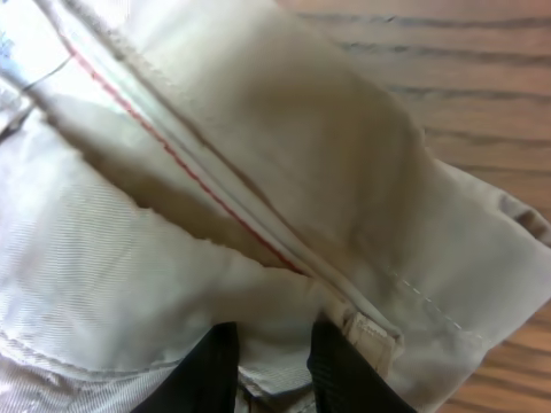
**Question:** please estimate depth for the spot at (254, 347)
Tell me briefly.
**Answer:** Depth: 4.0 inches.

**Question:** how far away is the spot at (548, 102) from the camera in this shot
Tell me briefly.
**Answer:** Estimated at 3.6 inches.

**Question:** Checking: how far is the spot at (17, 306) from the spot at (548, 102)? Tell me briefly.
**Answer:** Approximately 6.0 inches.

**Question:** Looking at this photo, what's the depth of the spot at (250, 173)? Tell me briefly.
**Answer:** 3.9 inches from the camera.

